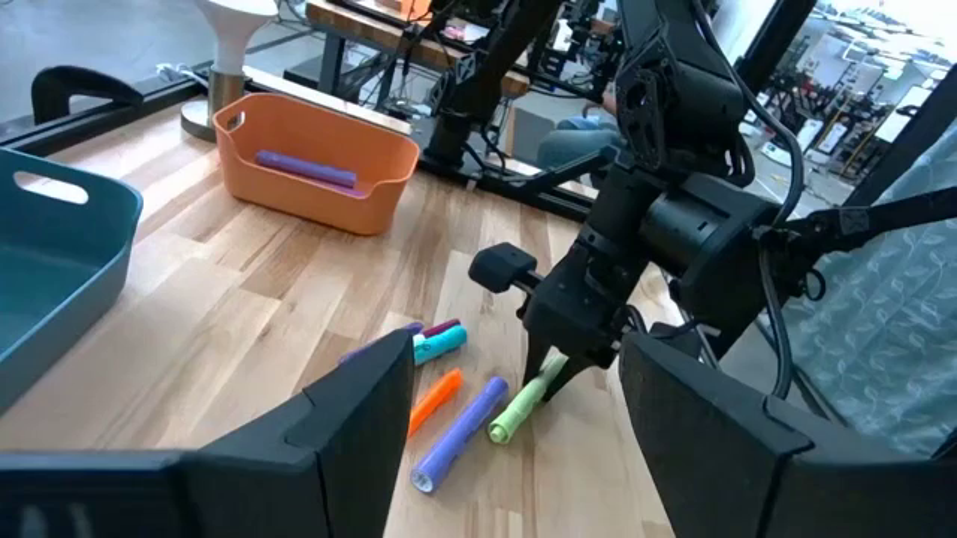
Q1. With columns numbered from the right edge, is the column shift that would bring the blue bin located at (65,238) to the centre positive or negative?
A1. negative

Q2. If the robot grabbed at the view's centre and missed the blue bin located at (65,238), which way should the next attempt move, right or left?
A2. left

